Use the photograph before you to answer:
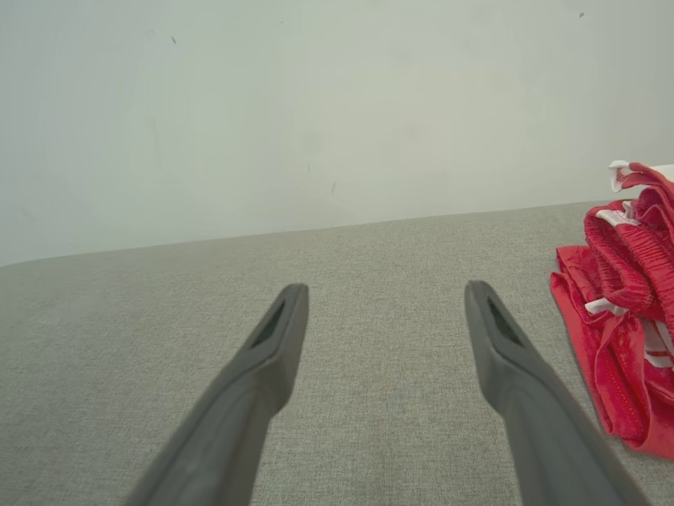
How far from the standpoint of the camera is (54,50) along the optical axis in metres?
0.63

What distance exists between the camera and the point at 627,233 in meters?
0.20

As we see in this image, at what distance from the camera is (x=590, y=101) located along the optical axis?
51.2 cm

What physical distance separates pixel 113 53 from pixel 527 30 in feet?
1.94

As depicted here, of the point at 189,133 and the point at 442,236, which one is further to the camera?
the point at 189,133

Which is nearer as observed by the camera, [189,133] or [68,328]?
[68,328]

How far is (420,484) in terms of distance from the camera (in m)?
0.19

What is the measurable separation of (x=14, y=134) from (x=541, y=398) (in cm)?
88.1

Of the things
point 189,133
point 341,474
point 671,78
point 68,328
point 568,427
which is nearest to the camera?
point 568,427

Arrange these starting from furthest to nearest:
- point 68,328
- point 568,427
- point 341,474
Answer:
1. point 68,328
2. point 341,474
3. point 568,427

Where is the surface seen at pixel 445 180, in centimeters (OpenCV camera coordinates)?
(17.0, -11.6, 60.5)

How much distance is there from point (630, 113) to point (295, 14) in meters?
0.49

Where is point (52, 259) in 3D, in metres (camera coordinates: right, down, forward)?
(-0.382, 0.009, 0.585)

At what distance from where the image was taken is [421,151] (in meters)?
0.59

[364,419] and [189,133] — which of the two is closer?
[364,419]

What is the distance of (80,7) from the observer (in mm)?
592

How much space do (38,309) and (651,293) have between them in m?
0.51

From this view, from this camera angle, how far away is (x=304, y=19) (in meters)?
0.54

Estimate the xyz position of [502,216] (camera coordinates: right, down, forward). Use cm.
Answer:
(18.1, -4.0, 41.3)

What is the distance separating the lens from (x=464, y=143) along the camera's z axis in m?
0.57

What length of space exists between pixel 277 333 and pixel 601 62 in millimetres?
615

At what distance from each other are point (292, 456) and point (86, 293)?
1.032ft

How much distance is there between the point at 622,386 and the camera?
0.19m
